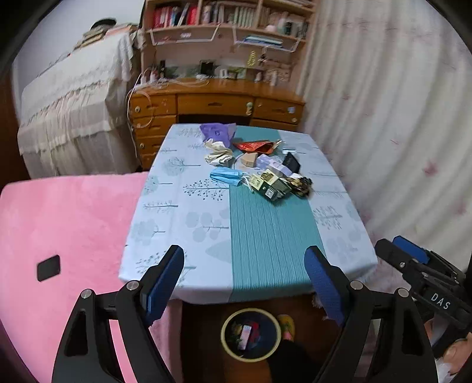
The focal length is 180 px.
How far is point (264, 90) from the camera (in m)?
1.152
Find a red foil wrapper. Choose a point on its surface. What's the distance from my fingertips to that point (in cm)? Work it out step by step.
Where the fingertips would meet: pixel (242, 247), depth ≈ 13.1 cm
Red foil wrapper: pixel (254, 146), depth ≈ 64.5 cm
Ahead = object depth - fingertip depth = 64.5 - 13.1 = 51.4 cm
Right of the fingertips ≈ 4.2 cm
Down from the fingertips ≈ -23.7 cm
Straight-line distance = sqrt(ahead^2 + right^2 + down^2) = sqrt(51.4^2 + 4.2^2 + (-23.7)^2) = 56.8 cm
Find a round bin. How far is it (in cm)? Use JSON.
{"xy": [251, 334], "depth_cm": 78.2}
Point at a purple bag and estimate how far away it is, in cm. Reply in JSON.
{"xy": [218, 133], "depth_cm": 62.6}
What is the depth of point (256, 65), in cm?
105.6
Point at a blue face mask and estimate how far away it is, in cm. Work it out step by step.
Location: (227, 176)
Edges: (211, 171), (241, 179)
Size in the image = sqrt((241 - 211)^2 + (179 - 171)^2) = 31 px
True size ≈ 9.7 cm
Depth = focal length * true size / size in the image = 180 * 9.7 / 31 = 56.3 cm
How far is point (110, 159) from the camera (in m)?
1.160
